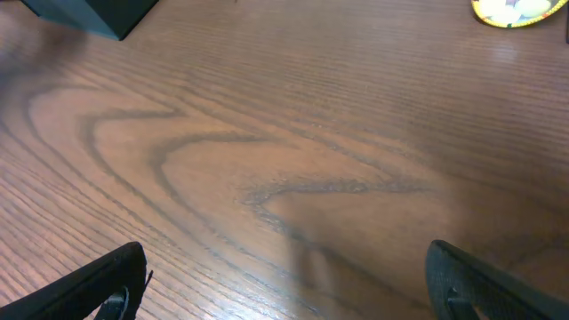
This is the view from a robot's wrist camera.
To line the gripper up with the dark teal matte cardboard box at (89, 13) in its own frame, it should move 20.2 cm to the left and 8.5 cm up.
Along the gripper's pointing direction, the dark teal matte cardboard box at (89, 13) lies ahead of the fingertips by 26.0 cm.
